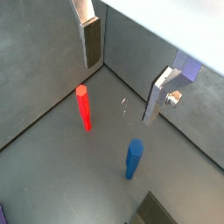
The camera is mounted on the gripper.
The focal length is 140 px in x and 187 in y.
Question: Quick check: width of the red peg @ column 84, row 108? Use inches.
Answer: 0.9in.

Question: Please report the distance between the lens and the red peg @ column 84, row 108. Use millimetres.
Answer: 274mm.

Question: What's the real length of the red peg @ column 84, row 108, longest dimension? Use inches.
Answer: 4.0in.

